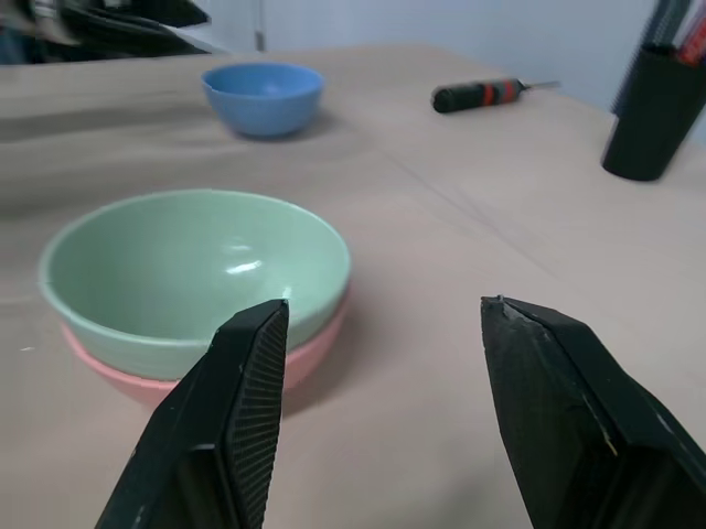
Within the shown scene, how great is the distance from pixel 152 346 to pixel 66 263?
77 millimetres

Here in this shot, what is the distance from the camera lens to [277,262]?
0.261 meters

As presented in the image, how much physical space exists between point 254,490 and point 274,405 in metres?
0.017

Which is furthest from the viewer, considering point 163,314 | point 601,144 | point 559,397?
point 601,144

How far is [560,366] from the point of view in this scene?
2.63 inches

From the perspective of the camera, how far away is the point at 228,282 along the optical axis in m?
0.260

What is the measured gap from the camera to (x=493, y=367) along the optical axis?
0.310 feet

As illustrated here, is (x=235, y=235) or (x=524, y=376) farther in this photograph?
(x=235, y=235)

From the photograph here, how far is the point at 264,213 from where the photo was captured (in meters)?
0.249

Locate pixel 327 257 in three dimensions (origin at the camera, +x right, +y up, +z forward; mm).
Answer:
(-11, 4, 239)

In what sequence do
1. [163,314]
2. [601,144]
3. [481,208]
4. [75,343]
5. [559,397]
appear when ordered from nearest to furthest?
[559,397] → [75,343] → [163,314] → [481,208] → [601,144]

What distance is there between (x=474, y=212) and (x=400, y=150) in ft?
0.432

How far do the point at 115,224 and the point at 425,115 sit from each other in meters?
0.457

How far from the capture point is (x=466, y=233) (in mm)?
358

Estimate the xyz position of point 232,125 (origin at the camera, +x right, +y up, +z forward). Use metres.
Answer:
(-0.121, 0.147, 0.457)

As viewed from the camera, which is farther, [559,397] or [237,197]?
[237,197]

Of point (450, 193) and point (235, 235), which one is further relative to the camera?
point (450, 193)

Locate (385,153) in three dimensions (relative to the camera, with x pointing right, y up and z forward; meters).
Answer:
(0.041, 0.119, 0.469)

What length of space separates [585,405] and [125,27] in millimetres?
396

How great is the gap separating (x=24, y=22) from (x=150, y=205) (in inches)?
8.67

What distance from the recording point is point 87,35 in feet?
1.078

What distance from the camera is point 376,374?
0.235 m

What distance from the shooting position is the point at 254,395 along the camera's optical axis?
0.069 m
